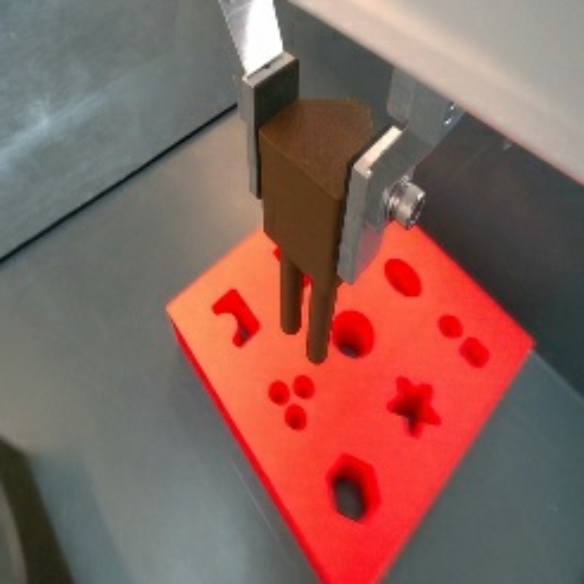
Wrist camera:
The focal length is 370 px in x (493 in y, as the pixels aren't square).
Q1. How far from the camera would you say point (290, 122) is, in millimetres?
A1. 133 mm

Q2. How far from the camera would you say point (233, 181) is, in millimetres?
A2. 460 mm

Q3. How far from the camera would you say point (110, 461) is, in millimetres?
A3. 316 mm

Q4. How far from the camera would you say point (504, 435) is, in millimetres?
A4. 337 mm

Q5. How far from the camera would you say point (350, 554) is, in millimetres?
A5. 249 mm

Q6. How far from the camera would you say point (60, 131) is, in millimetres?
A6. 416 mm

